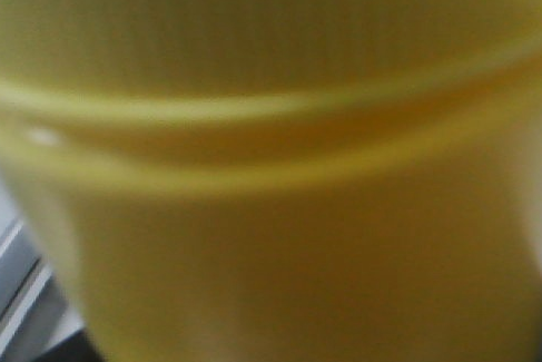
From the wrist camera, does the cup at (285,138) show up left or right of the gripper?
From what I can see, left.

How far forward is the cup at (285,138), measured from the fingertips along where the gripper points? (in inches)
About 2.6 in.

